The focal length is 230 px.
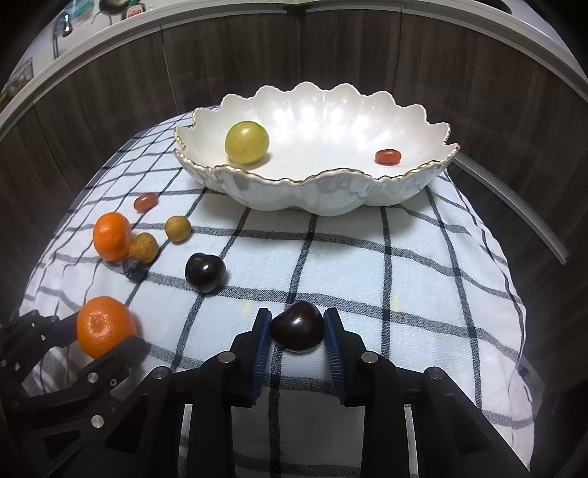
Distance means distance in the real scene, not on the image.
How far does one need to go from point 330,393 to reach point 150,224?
0.214 meters

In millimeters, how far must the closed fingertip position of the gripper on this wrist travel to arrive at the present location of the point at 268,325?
25

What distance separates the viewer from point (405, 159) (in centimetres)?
21.5

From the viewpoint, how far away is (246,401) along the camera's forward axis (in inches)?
2.51

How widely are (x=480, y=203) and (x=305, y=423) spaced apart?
1.852ft

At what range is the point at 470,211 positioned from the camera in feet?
0.608

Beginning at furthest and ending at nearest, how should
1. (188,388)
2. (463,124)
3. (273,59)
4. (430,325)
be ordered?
(273,59)
(463,124)
(430,325)
(188,388)

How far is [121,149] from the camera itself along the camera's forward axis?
12.38 inches

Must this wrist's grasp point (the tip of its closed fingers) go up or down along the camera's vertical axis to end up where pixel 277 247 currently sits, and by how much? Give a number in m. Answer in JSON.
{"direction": "up", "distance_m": 0.041}

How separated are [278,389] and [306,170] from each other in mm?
197

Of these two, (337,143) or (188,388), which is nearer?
(188,388)

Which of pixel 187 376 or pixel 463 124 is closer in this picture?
pixel 187 376

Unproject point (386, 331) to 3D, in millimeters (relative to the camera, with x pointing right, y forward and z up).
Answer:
(54, 124, -47)

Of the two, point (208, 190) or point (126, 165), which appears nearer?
point (208, 190)

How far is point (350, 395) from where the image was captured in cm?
6.3

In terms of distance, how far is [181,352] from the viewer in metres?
0.118

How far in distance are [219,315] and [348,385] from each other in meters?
0.096

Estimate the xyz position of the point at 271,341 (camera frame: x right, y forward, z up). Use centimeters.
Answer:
(-1.5, 12.4, -5.1)

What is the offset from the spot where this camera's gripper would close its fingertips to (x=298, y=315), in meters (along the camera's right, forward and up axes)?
(-0.001, -0.018, 0.005)

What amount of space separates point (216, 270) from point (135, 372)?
3.68 inches

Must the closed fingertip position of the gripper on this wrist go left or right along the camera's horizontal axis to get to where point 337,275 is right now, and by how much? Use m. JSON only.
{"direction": "right", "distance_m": 0.026}

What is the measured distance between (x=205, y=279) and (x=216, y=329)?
3.2 cm

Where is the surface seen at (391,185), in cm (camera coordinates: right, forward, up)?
(5.8, 12.6, 4.1)

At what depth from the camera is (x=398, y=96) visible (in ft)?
1.395

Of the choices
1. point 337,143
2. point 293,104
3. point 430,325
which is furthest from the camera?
point 293,104

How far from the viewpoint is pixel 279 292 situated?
0.145 metres

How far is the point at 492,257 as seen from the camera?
0.148m
